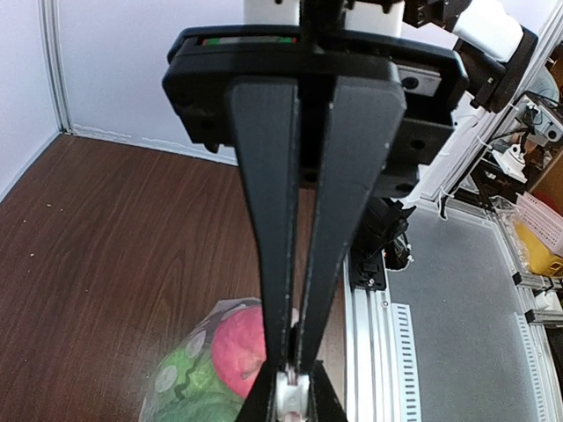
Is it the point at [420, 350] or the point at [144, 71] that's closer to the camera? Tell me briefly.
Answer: The point at [420, 350] is in front.
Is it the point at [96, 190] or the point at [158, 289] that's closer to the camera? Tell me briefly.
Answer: The point at [158, 289] is in front.
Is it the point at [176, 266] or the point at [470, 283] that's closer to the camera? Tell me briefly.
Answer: The point at [176, 266] is in front.
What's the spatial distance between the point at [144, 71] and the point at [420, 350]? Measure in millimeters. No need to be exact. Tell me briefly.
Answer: Looks like 763 mm.
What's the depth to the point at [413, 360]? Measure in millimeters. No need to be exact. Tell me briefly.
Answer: Looks like 425 mm.
